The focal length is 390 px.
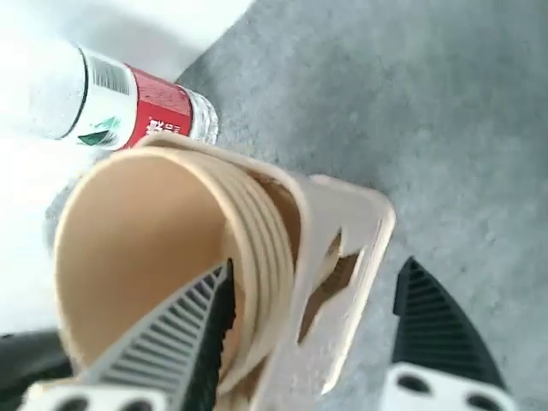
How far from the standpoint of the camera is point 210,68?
0.831 feet

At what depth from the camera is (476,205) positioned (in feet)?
0.64

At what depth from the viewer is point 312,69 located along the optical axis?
0.23 meters

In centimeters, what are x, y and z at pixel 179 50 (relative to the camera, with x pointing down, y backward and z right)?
(-11.1, -29.1, -6.4)

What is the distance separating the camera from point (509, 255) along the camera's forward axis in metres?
0.19

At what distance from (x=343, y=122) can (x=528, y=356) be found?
14.9 centimetres

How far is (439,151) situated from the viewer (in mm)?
201

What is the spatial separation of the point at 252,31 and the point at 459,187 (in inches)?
5.94

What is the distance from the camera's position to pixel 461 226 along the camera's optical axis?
0.20 metres

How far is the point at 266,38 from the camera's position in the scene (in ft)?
0.78

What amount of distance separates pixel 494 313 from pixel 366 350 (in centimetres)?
6.7

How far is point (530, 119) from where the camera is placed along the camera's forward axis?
0.615ft

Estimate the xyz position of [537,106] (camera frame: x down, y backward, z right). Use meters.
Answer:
(-0.045, -0.187, 0.131)

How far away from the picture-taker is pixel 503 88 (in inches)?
7.54

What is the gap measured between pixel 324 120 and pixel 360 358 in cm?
13.5

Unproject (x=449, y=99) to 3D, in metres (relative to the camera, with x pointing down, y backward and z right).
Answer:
(-0.052, -0.200, 0.094)

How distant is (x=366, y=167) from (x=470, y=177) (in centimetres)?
5.1
